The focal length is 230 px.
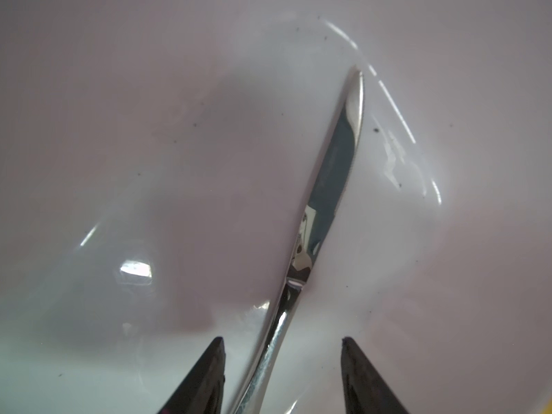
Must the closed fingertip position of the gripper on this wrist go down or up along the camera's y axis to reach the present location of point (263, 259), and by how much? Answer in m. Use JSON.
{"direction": "up", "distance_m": 0.032}

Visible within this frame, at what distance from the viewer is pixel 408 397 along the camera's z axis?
0.100m

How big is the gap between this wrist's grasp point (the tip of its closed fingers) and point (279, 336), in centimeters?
2.7

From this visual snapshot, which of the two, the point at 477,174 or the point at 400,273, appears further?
the point at 400,273

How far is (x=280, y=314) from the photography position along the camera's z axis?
0.377 ft

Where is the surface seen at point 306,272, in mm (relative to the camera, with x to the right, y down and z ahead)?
(15, 31, 114)

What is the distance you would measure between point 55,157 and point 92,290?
4.7 cm

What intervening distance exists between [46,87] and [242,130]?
0.063 meters

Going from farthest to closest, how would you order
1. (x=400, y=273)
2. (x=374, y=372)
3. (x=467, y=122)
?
(x=400, y=273)
(x=467, y=122)
(x=374, y=372)

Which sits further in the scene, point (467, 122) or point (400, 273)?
point (400, 273)

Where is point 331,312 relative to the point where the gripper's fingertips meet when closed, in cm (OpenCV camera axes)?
(2.8, 0.0, 3.3)

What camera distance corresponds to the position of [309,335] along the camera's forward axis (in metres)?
0.123

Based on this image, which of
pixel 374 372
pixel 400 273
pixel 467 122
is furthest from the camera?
pixel 400 273

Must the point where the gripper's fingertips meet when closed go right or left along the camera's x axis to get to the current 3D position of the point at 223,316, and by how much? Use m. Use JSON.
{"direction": "left", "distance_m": 0.027}

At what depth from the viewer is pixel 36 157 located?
0.081m

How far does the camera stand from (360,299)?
128mm

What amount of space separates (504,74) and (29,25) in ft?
0.496

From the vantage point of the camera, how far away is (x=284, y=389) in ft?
0.410

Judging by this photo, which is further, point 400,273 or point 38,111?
point 400,273

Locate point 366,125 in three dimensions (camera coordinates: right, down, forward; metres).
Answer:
(0.043, -0.036, 0.110)

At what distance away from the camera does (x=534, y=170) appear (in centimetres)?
8.3

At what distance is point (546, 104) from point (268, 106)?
9.3 centimetres

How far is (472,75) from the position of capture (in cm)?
8.2

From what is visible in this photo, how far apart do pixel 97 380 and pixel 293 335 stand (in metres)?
0.088

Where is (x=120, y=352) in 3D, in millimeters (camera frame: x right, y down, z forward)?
(-65, 57, 98)

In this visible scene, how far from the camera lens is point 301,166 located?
0.105 m

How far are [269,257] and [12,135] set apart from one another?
0.098 metres
